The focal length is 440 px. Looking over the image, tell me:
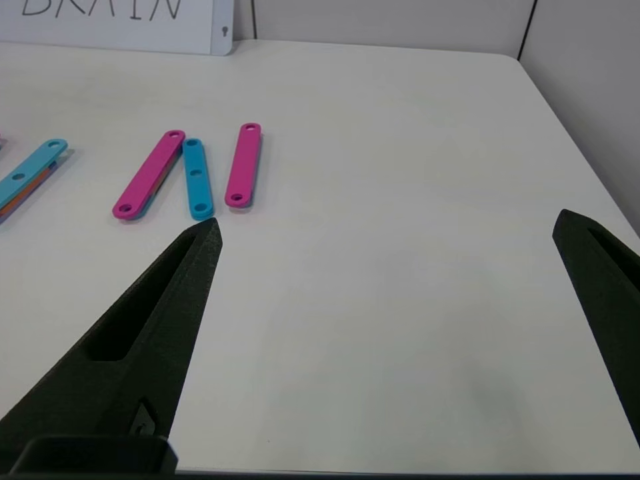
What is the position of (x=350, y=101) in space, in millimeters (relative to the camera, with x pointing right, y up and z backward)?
(36, 162, -509)

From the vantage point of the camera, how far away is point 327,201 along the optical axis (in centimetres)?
36.3

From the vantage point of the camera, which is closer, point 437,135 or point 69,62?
point 437,135

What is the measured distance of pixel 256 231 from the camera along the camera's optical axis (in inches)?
13.21

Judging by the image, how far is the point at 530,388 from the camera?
234mm

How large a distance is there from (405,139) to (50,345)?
1.140 feet

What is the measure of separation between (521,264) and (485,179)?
0.112 meters

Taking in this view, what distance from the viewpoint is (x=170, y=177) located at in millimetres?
391

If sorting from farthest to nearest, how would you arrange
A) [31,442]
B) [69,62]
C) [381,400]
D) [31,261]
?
[69,62] → [31,261] → [381,400] → [31,442]

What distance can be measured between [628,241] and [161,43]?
1.972 feet

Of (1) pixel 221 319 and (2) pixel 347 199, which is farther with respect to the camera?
(2) pixel 347 199

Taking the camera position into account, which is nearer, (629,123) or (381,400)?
(381,400)

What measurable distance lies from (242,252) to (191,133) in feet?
0.625

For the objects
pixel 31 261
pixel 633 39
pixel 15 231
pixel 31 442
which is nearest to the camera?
pixel 31 442

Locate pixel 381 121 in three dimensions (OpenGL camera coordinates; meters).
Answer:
(0.067, 0.130, -0.473)

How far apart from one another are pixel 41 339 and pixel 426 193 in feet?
0.967

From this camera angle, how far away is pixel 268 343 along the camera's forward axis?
0.260 meters

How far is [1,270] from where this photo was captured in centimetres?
30.9

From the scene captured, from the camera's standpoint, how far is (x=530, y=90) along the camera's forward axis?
54.4cm

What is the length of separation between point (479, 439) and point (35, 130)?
0.479 m

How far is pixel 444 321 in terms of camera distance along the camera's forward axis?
26.9cm

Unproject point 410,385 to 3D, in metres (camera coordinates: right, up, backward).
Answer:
(0.051, -0.081, -0.237)

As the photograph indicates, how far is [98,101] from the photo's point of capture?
50.0 cm
